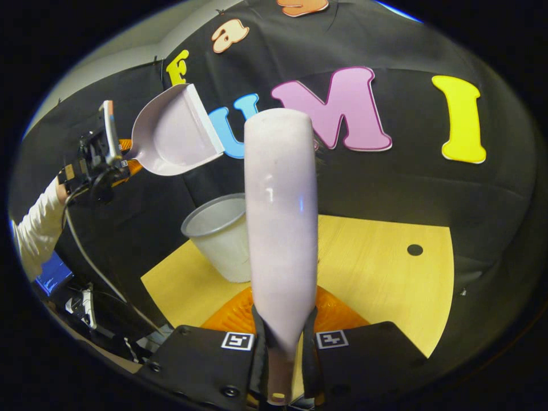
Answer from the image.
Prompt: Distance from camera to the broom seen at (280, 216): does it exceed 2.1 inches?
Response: Yes.

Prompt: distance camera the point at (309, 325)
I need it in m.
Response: Its depth is about 0.072 metres.

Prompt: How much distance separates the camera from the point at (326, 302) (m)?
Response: 0.093 metres from the camera.

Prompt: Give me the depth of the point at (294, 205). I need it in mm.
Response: It's about 82 millimetres away.

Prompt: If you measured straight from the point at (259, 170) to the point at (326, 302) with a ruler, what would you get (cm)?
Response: About 9.3 centimetres, straight-line.

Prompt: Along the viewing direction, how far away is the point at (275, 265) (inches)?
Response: Estimated at 3.2 inches.

